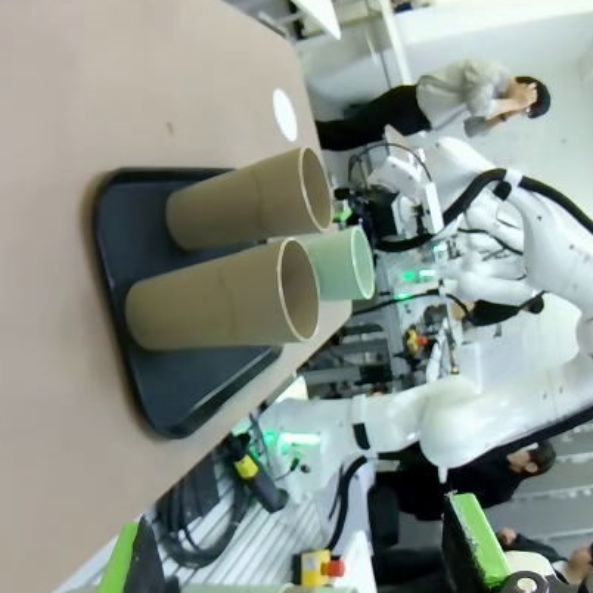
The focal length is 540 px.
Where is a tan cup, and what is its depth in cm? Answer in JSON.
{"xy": [278, 196], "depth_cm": 48.2}
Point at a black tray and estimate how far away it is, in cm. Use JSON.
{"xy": [182, 385], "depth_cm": 53.7}
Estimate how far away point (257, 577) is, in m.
0.897
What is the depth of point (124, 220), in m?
0.486
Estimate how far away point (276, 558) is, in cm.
97.0
